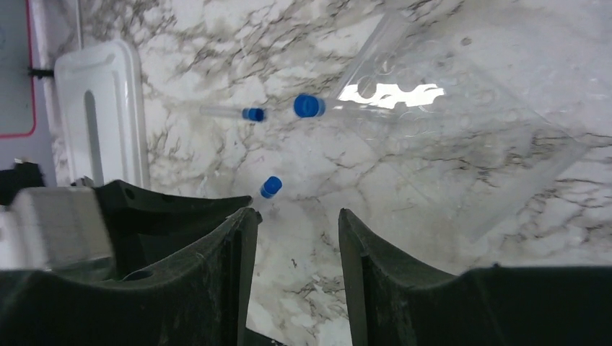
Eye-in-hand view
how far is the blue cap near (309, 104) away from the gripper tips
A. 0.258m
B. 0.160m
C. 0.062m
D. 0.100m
C
